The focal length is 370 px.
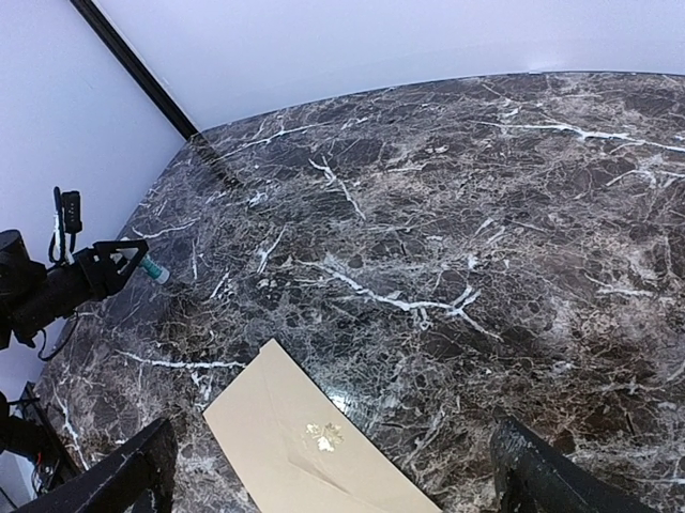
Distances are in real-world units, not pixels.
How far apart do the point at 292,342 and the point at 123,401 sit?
25.9cm

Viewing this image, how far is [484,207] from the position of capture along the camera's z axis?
330 millimetres

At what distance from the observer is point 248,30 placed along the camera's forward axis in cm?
56.8

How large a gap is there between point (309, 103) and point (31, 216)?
1.990ft

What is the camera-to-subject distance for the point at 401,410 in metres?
0.257

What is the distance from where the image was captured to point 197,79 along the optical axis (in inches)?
28.17

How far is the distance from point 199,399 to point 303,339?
132 mm

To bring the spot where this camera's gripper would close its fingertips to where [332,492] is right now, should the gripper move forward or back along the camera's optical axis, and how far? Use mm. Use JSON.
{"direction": "forward", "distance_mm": 142}

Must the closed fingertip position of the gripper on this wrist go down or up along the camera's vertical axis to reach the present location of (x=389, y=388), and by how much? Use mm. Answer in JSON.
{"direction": "down", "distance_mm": 50}

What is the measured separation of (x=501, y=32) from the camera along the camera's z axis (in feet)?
1.367

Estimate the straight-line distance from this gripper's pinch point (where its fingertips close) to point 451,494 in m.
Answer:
0.174

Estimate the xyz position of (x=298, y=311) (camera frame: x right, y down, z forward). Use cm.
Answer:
(-3.4, 5.4, 35.8)

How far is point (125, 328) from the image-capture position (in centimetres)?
48.4

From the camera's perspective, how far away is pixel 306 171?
1.627 ft

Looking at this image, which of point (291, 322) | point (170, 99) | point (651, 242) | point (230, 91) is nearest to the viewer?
point (651, 242)

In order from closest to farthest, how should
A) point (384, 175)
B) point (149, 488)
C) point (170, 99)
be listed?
point (149, 488) → point (384, 175) → point (170, 99)

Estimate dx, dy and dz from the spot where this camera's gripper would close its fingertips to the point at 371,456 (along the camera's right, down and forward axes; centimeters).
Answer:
(2.8, 9.4, 14.7)

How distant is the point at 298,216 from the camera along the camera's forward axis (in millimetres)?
447

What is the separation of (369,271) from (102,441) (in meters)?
0.403

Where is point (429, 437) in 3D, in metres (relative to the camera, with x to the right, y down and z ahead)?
(0.069, 0.129, 0.235)

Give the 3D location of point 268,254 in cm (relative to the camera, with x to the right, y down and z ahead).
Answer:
(-7.6, -0.3, 42.9)

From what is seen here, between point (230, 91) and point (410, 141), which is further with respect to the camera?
point (230, 91)

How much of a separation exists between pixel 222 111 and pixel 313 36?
329mm

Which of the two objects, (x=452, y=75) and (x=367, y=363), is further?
(x=452, y=75)

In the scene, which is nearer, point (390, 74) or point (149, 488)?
point (149, 488)

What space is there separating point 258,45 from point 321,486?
0.677m

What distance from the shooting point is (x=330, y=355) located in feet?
1.027
